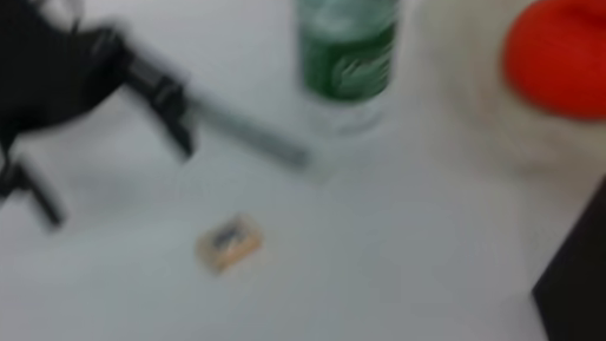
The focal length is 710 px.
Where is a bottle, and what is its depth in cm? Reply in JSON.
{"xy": [348, 1], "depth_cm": 36.9}
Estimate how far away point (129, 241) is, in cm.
42.2
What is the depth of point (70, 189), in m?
0.445
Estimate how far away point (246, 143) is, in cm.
45.3
